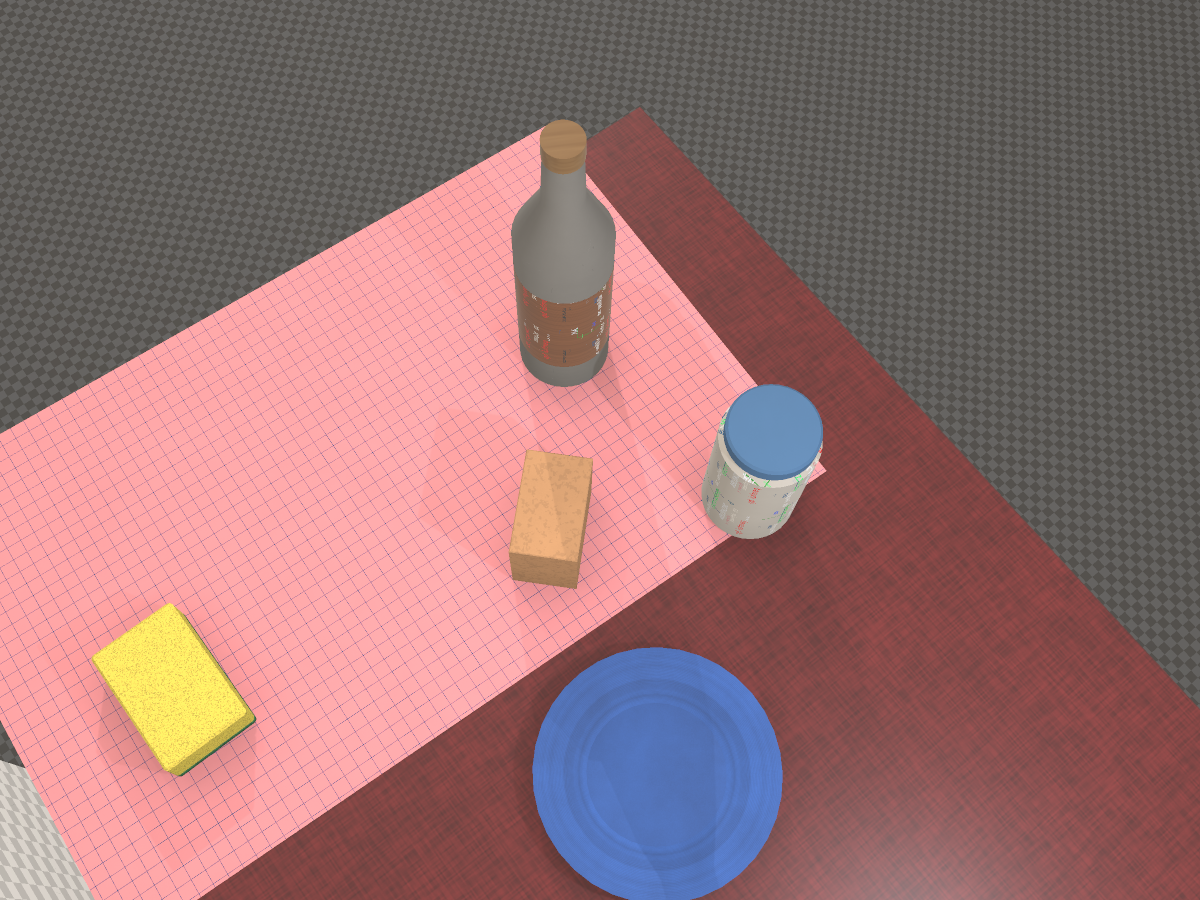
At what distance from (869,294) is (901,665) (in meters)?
0.935

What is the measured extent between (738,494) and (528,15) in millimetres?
1295

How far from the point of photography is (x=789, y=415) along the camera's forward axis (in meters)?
0.908

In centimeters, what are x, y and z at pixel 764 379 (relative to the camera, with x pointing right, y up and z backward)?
(14.1, 6.0, -108.2)

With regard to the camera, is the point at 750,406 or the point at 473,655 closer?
the point at 750,406

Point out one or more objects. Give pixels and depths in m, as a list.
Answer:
- plate (657, 775): 0.956 m
- jar (761, 460): 0.894 m

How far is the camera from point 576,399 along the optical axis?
107.1 centimetres

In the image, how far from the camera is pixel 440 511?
3.384ft

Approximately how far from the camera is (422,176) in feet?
6.179

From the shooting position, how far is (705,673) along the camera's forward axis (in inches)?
38.31

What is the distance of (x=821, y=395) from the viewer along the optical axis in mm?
1078

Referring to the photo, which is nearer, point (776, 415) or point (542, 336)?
point (776, 415)

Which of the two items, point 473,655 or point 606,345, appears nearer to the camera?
point 473,655

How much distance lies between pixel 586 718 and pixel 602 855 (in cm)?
10.0

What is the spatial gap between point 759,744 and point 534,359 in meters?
0.356

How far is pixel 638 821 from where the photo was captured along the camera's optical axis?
0.943 m

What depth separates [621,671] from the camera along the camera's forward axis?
973 millimetres

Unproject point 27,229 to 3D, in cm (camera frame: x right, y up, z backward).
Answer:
(-83.0, 32.0, -183.4)
